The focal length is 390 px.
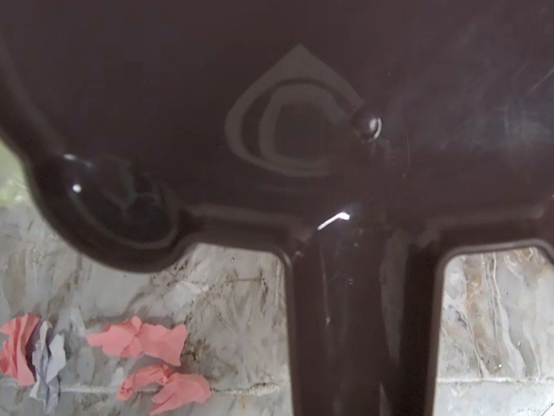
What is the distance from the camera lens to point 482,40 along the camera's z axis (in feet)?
0.218

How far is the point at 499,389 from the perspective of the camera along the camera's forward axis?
11.19 inches

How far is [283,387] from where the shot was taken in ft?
1.148

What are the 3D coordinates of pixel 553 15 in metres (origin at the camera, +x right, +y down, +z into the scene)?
(0.049, -0.032, 0.063)

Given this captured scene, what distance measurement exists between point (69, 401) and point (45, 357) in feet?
0.151

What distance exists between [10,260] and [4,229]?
36mm

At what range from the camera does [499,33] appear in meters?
0.066

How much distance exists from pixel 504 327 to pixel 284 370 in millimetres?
199

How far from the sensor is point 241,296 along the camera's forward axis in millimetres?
387

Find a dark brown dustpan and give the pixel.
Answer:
(351,28)

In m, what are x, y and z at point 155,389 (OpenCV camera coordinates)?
(-0.112, 0.164, 0.393)

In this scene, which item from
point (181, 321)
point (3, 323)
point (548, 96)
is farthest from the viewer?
point (3, 323)

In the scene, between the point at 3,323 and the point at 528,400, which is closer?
the point at 528,400

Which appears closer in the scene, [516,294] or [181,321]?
[516,294]

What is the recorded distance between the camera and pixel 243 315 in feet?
1.251

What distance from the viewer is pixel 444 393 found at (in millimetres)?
299

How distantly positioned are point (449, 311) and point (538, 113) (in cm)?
28.9

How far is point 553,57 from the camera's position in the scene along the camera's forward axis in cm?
6.4
